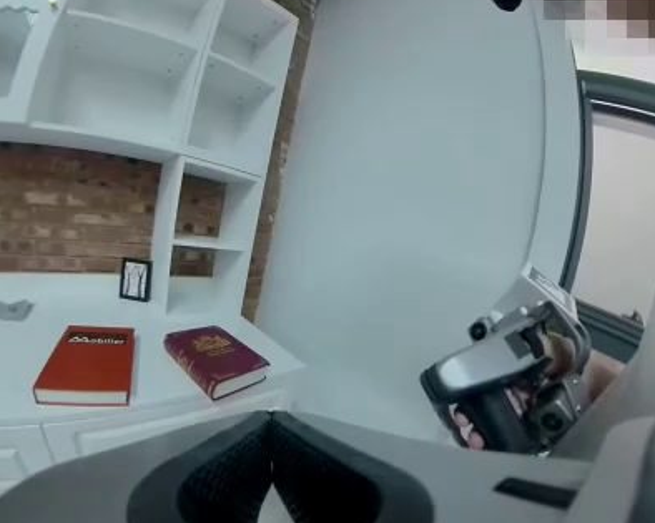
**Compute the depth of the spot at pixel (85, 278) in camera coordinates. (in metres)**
0.596 metres

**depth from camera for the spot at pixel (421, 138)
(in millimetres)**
799 millimetres

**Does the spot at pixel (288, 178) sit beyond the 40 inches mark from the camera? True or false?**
true

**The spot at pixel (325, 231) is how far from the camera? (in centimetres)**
105.3 centimetres

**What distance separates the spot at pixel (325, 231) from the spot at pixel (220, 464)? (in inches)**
39.9 inches

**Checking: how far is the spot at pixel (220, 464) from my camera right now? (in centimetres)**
5.7 centimetres

